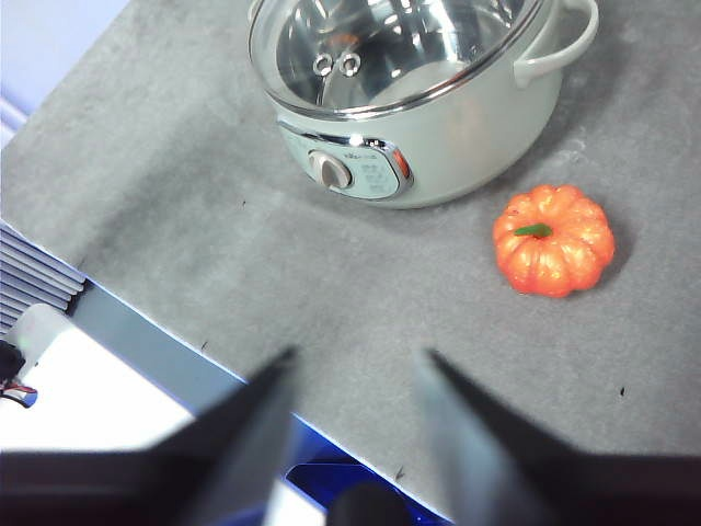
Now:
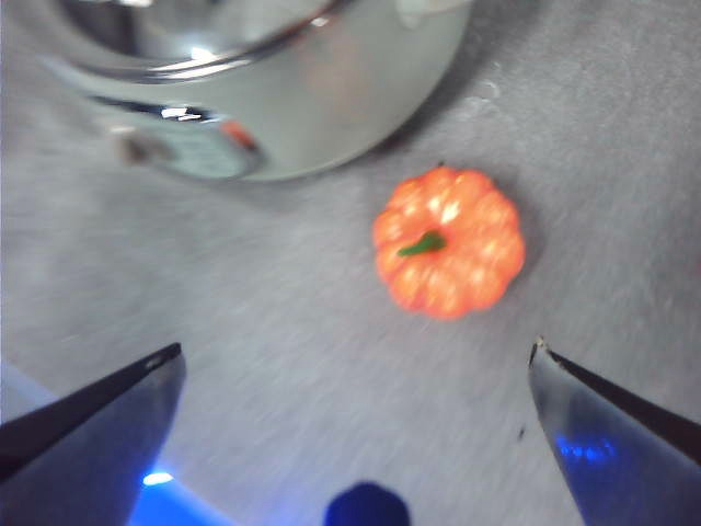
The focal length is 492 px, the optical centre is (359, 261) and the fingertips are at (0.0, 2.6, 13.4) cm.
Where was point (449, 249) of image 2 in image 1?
[554, 235]
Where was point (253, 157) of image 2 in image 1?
[404, 180]
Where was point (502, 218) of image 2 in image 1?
[594, 213]
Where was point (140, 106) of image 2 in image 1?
[339, 139]
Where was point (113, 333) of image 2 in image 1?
[284, 323]
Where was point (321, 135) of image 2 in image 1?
[454, 165]
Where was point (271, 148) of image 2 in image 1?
[417, 174]
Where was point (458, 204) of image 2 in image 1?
[559, 204]
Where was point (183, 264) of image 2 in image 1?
[340, 273]
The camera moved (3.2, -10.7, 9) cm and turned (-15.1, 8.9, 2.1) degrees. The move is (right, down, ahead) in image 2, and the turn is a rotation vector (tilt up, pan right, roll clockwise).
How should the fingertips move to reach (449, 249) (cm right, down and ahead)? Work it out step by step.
Same point in image 1: (554, 235)
Lens distortion: small
With the camera's turn undone = (554, 235) rotated by (15.1, -8.9, -2.1) degrees = (474, 98)
Shift in y = 98 - 249 = -151 px
Pixels from centre = 98 - 261 = -163 px
Depth = (focal length * move down - pixels from centre * move ahead) / shift = (492 * (-10.7) - (-163) * 9) / (-151) = (-5264.4 - (-1467)) / (-151) = -3797.4 / (-151) = 25.1 cm
Right of the camera = (x - centre x) * depth / focal length = (449 - 359) * 25.1 / 492 = 4.6 cm
Down from the camera = (y - centre y) * depth / focal length = (249 - 261) * 25.1 / 492 = -0.6 cm
Offset = (right, down, depth) - fingertips = (4.6, -0.6, 25.1) - (0.0, 2.6, 13.4) = (4.6, -3.2, 11.7) cm
If I closed now, would that point be between the fingertips? no
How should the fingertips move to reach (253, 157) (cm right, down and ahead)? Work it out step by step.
Same point in image 1: (404, 180)
Lens distortion: small
With the camera's turn undone = (404, 180) rotated by (15.1, -8.9, -2.1) degrees = (322, 37)
Shift in y = 37 - 157 = -120 px
Pixels from centre = 37 - 261 = -224 px
Depth = (focal length * move down - pixels from centre * move ahead) / shift = (492 * (-10.7) - (-224) * 9) / (-120) = (-5264.4 - (-2016)) / (-120) = -3248.4 / (-120) = 27.1 cm
Right of the camera = (x - centre x) * depth / focal length = (253 - 359) * 27.1 / 492 = -5.8 cm
Down from the camera = (y - centre y) * depth / focal length = (157 - 261) * 27.1 / 492 = -5.7 cm
Offset = (right, down, depth) - fingertips = (-5.8, -5.7, 27.1) - (0.0, 2.6, 13.4) = (-5.8, -8.3, 13.7) cm
If I closed now, would that point be between the fingertips? no
